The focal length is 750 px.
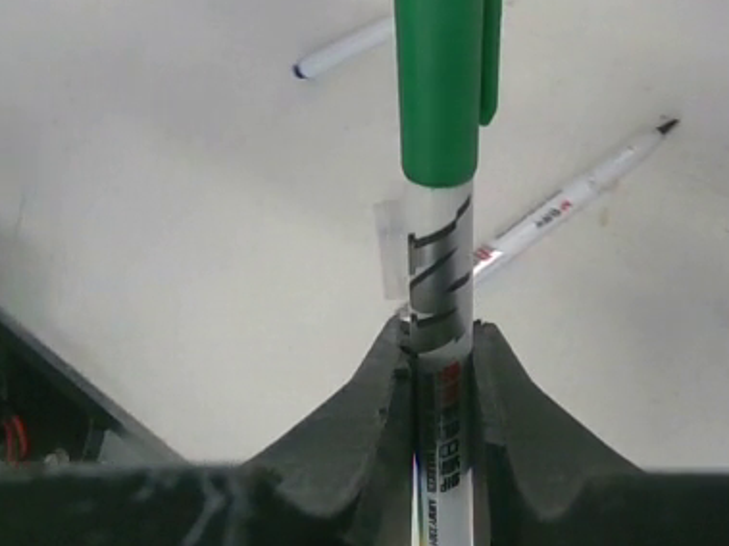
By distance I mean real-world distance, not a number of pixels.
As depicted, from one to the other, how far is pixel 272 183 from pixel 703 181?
0.633 ft

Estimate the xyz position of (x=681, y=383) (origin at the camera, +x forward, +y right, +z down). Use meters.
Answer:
(0.241, 0.106, 0.037)

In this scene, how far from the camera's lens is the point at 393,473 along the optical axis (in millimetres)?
87

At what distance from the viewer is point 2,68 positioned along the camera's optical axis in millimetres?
491

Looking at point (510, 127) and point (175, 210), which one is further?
point (175, 210)

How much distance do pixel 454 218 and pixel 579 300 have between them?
0.558 feet

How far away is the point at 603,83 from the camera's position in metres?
0.26

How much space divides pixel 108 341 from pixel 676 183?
0.31m

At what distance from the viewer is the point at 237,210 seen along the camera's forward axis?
0.37 m

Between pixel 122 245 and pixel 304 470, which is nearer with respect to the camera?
pixel 304 470

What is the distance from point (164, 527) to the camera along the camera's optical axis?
3.4cm

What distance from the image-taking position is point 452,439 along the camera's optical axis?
0.12 m

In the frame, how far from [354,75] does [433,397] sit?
0.749 feet

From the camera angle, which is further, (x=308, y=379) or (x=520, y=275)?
(x=308, y=379)

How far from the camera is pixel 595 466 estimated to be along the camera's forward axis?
0.08m

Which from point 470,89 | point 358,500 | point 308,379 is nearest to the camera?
point 358,500

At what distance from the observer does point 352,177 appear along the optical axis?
32.4 cm

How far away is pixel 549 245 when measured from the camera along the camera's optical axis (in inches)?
10.61

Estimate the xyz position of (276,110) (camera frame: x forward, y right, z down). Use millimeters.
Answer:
(351, -40, -75)

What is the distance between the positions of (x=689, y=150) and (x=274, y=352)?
0.20 metres

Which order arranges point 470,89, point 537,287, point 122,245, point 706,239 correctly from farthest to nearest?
1. point 122,245
2. point 537,287
3. point 706,239
4. point 470,89

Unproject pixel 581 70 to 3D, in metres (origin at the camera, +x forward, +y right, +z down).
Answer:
(0.262, 0.078, -0.073)

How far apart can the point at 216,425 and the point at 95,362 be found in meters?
0.10
